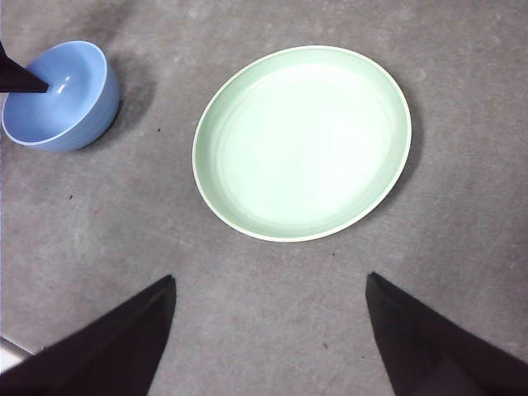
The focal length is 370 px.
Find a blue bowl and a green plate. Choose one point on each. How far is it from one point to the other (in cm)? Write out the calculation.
Blue bowl: at (63, 119), depth: about 44.7 cm
Green plate: at (301, 144), depth: about 35.4 cm
Difference across the image: about 28.1 cm
Depth difference = 44.7 - 35.4 = 9.3 cm
Distance = sqrt(difference across the image^2 + depth difference^2) = sqrt(28.1^2 + 9.3^2) = 29.6 cm
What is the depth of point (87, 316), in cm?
35.2
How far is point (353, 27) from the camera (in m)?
0.394
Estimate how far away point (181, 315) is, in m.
0.327
